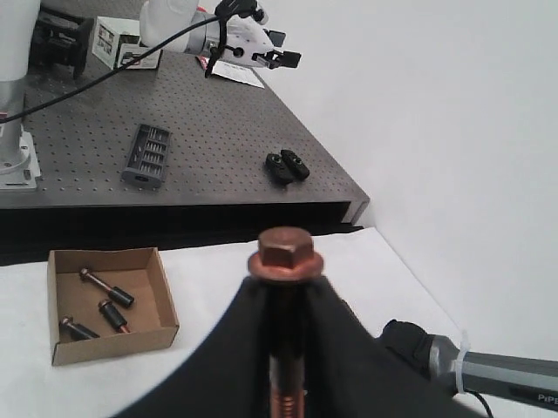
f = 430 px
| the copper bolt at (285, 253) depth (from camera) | 10 centimetres |
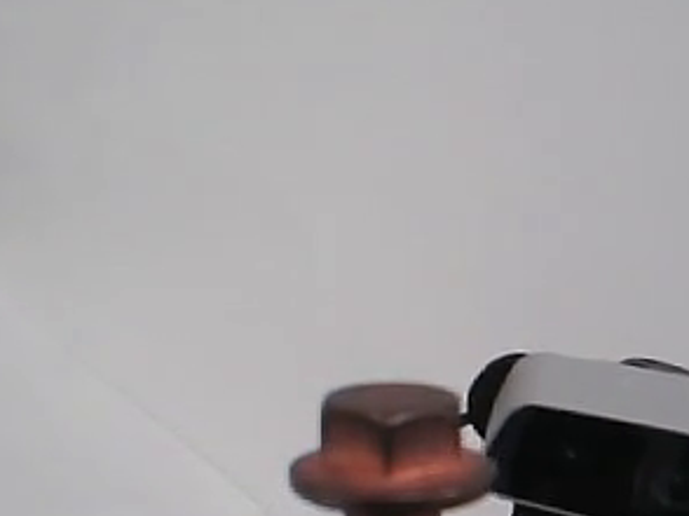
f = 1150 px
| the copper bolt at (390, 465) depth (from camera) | 10 centimetres |
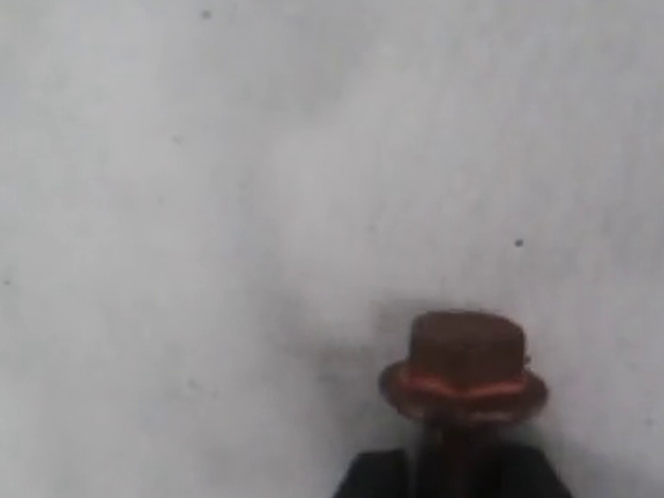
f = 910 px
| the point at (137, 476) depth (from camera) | 14 centimetres |
